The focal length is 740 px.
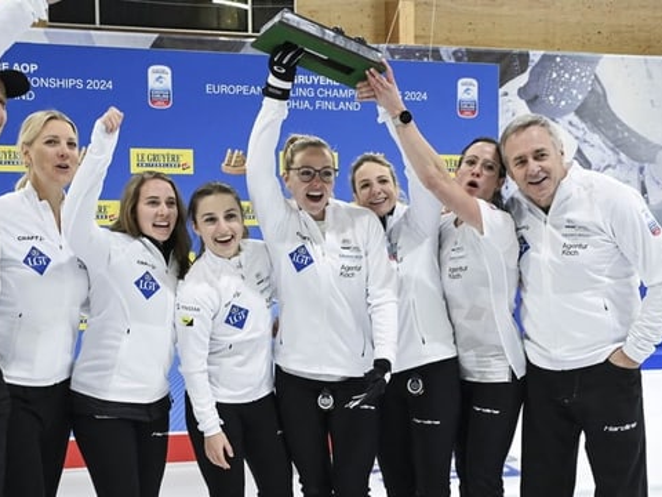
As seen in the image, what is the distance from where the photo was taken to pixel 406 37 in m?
9.67

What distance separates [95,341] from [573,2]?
34.1ft

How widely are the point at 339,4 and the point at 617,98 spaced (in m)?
4.11

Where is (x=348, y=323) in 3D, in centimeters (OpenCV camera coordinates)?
(7, 31, 305)

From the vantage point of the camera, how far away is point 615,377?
3.00m

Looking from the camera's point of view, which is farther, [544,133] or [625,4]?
[625,4]

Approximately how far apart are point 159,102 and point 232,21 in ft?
9.13

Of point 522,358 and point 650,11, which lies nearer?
point 522,358

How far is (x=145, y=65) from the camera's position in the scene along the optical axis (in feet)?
19.9

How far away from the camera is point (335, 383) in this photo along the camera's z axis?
9.91 feet

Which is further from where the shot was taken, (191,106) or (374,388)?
(191,106)

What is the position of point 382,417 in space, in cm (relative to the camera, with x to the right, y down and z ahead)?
(23, 75, 329)

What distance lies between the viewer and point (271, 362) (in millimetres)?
3117

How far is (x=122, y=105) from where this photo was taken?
602cm

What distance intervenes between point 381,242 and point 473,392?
0.76m

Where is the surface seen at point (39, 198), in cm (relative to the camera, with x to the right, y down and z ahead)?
(-119, -20, 296)

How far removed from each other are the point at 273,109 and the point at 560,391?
1.62 metres

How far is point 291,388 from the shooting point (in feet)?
9.88

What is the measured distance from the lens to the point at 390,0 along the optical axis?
10112 mm

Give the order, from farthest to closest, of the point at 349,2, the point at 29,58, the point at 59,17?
the point at 349,2
the point at 59,17
the point at 29,58

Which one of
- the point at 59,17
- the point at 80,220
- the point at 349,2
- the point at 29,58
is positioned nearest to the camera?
the point at 80,220

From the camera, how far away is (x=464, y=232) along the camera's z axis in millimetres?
3297

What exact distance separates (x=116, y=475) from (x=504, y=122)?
826cm
